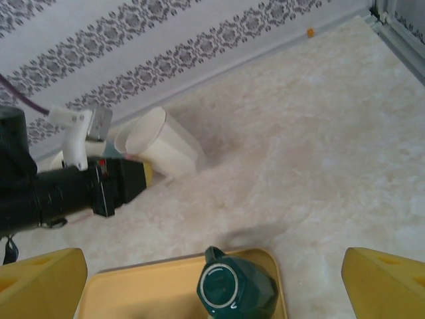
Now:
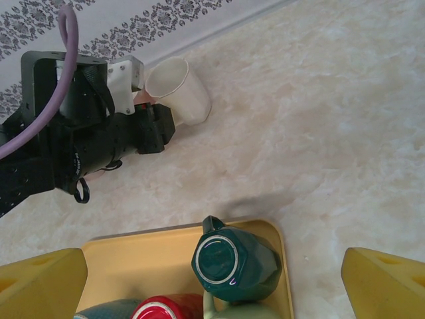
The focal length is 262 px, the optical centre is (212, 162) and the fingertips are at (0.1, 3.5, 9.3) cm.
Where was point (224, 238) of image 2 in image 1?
[225, 265]
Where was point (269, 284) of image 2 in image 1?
[267, 308]
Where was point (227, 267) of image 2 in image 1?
[228, 292]
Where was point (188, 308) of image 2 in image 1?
out of view
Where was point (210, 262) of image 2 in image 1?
[213, 287]
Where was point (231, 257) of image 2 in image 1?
[232, 283]
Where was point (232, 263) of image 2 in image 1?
[232, 288]
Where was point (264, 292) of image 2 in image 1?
[263, 316]
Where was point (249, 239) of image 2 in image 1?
[247, 266]
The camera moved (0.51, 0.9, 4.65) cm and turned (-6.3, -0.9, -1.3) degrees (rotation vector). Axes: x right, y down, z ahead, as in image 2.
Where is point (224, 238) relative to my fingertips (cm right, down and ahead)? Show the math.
In image 1: (225, 265)
Lens distortion: small
With the camera's turn undone = (225, 265) rotated by (6.3, 0.9, 1.3) degrees = (227, 233)
Disparity in y = 233 - 238 = -5 px, too small to triangulate
Estimated depth ≈ 26.7 cm
Right of the camera = (x - centre x) * depth / focal length = (224 - 212) * 26.7 / 262 = 1.2 cm
Down from the camera = (y - centre y) * depth / focal length = (238 - 162) * 26.7 / 262 = 7.7 cm
Offset = (right, down, depth) - fingertips = (1.2, 7.7, 26.7) - (0.1, 3.5, 9.3) = (1.1, 4.2, 17.4) cm
Would the fingertips close on that exact spot? no
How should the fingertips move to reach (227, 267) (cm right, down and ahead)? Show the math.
In image 1: (228, 292)
Lens distortion: small
With the camera's turn undone = (228, 292) rotated by (6.3, 0.9, 1.3) degrees = (229, 258)
Disparity in y = 258 - 267 = -9 px, too small to triangulate
Estimated depth ≈ 25.3 cm
Right of the camera = (x - centre x) * depth / focal length = (227 - 212) * 25.3 / 262 = 1.4 cm
Down from the camera = (y - centre y) * depth / focal length = (267 - 162) * 25.3 / 262 = 10.1 cm
Offset = (right, down, depth) - fingertips = (1.4, 10.1, 25.3) - (0.1, 3.5, 9.3) = (1.3, 6.6, 16.0) cm
Would the fingertips close on that exact spot? no
